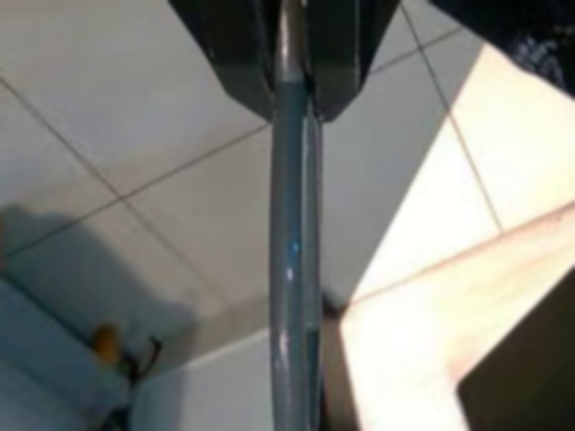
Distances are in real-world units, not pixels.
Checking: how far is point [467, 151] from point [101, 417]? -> About 75.0 centimetres.
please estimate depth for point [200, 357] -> Maybe 121.4 centimetres.
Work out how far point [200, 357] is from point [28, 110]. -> roughly 51.6 centimetres
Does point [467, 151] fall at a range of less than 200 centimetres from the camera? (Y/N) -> Y
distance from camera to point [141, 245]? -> It's roughly 116.2 centimetres from the lens.
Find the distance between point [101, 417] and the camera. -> Roughly 111.4 centimetres from the viewpoint.
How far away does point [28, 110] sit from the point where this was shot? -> Around 97.6 centimetres.
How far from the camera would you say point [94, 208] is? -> I'd say 110.0 centimetres.
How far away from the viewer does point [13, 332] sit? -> That's 100.2 centimetres.
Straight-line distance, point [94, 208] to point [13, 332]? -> I get 22.3 centimetres.
